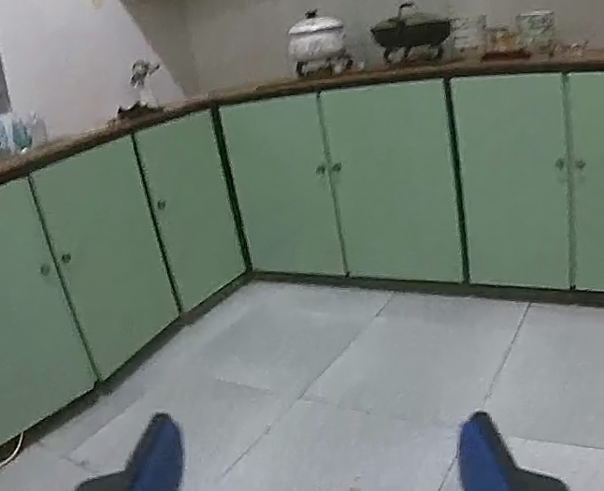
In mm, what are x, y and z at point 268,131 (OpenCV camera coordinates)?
(-124, -425, 2106)

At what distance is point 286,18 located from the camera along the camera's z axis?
247.8cm

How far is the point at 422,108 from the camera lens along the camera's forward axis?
175.6 cm

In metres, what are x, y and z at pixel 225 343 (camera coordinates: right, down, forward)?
(-0.263, 0.336, 1.945)

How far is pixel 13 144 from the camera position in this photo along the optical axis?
1990 mm

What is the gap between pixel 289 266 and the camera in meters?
2.308

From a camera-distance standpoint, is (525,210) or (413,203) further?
(413,203)

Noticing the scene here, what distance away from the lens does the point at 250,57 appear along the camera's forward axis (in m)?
2.658

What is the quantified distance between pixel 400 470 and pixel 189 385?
0.776 m

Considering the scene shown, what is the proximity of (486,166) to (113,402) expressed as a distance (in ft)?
4.540

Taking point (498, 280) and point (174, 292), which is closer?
point (498, 280)

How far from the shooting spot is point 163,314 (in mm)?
1992

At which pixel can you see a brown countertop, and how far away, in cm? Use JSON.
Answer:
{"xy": [508, 62], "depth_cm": 156.2}

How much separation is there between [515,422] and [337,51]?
1492 mm

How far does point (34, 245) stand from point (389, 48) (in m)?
1.366

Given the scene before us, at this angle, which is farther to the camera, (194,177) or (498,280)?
(194,177)

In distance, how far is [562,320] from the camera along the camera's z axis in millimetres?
1654

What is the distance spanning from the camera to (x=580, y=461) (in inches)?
42.64
